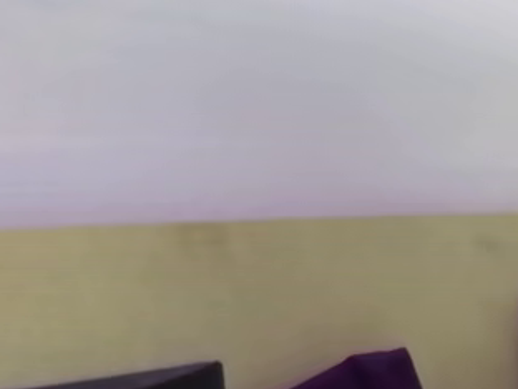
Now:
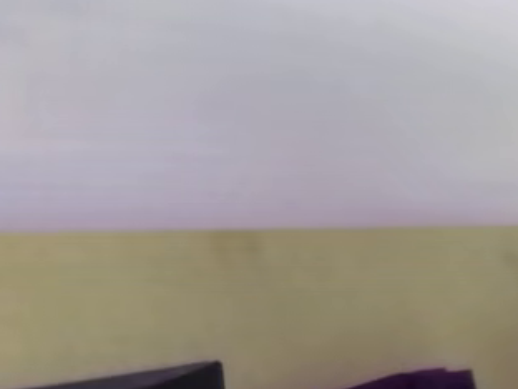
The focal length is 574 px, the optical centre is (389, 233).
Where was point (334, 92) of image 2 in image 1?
[306, 80]
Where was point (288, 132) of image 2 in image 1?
[261, 122]
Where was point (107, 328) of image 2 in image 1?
[76, 323]
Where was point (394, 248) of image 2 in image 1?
[369, 238]
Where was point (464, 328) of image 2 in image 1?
[441, 318]
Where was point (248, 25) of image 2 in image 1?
[216, 15]
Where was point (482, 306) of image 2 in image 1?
[460, 296]
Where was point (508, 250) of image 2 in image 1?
[487, 238]
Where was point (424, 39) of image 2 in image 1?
[397, 25]
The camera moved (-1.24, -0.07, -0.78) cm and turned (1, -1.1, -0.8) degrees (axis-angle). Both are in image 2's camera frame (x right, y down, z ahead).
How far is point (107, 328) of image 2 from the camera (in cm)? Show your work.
Same point in image 1: (76, 323)
Lens distortion: too large to triangulate
Estimated depth ≈ 33.8 cm
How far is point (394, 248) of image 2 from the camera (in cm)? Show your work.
Same point in image 1: (369, 238)
Lens distortion: small
Corrected for the turn = (369, 238) rotated by (-1, 1.1, 0.8) degrees = (380, 248)
Parallax in x = 380 - 394 = -14 px
Pixels from centre = 380 - 389 = -9 px
Depth = (focal length × move right - pixels from centre × move ahead) / parallax = (574 × (-1.24) - (-9) × (-0.78)) / (-14) = (-711.76 - 7.02) / (-14) = -718.78 / (-14) = 51.3 cm
